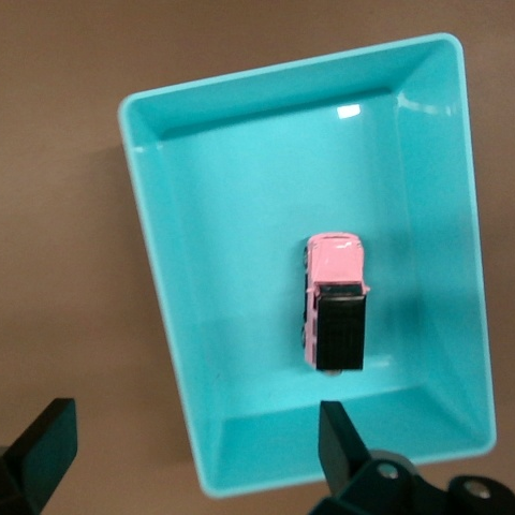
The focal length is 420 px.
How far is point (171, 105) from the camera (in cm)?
30.3
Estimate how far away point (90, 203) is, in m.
0.39
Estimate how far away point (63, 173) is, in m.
0.38
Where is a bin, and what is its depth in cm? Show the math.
Pixel: (162, 268)
Endpoints: (159, 301), (479, 240)
Apparent size = sqrt((479 - 159)^2 + (301 - 240)^2) = 326 px
Real size: about 23.4 cm
Distance from the camera = focal length * real size / apparent size = 420 * 23.4 / 326 = 30.1 cm
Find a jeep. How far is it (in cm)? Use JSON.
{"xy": [334, 300], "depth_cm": 36.1}
